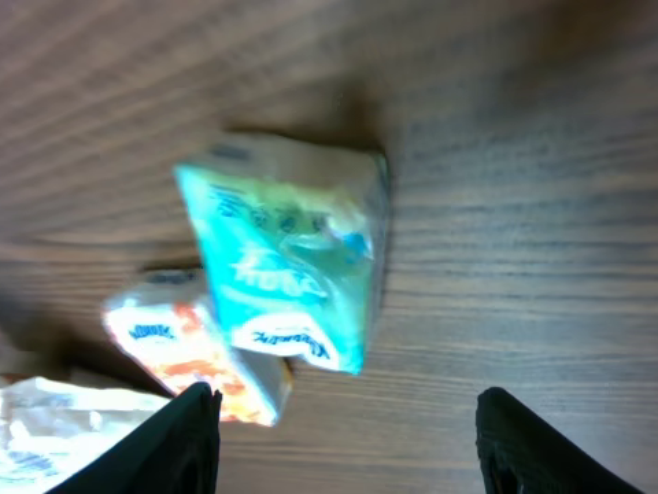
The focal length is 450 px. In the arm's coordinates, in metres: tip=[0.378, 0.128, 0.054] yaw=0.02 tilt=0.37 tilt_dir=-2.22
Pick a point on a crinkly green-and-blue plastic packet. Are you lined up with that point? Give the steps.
Crinkly green-and-blue plastic packet: pixel (285, 198)
Where the gripper would land: (406, 230)
Error right in the image ≈ -0.028 m
Error up in the image ≈ 0.025 m
Image right, in the arm's axes = (cos(yaw), sin(yaw)) = (cos(0.02), sin(0.02)) = (1.000, 0.020)
Image up, in the arm's axes = (-sin(yaw), cos(yaw)) = (-0.020, 1.000)
Move = error right × image right + error up × image up = -0.028 × (1.000, 0.020) + 0.025 × (-0.020, 1.000) = (-0.029, 0.024) m
Target = tip + move = (0.378, 0.128) + (-0.029, 0.024) = (0.349, 0.152) m
Length of the move = √((-0.029)² + 0.024²) = 0.038 m
Lined up (within 0.02 m)? 0.038 ≥ 0.02, so no
